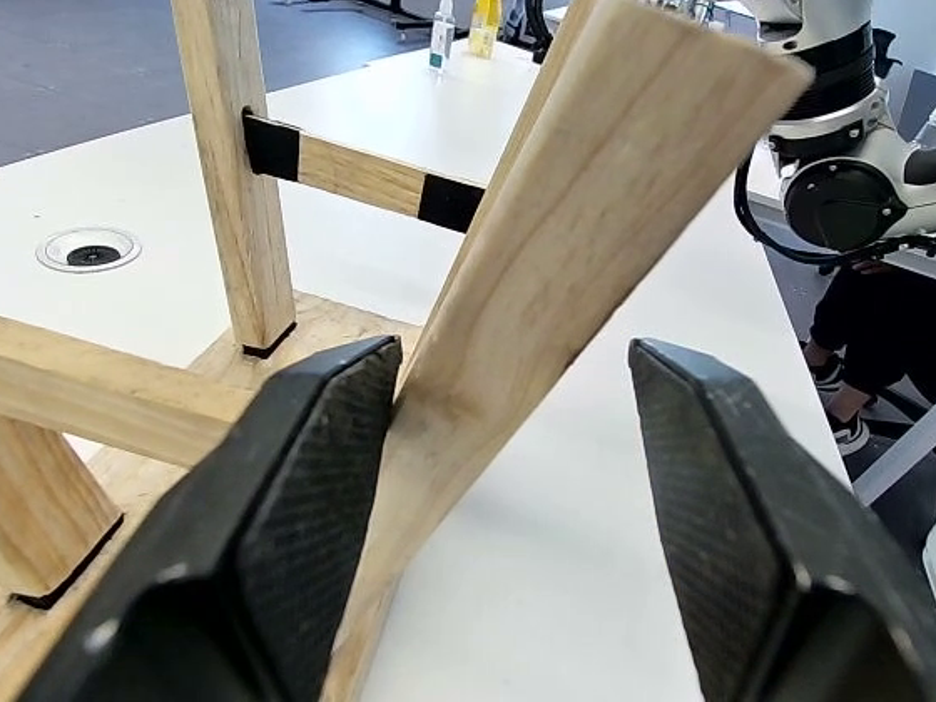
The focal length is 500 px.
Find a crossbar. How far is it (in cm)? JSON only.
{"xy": [351, 178], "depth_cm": 22.1}
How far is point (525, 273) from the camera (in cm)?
7.9
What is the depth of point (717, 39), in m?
0.061
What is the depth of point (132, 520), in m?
0.181
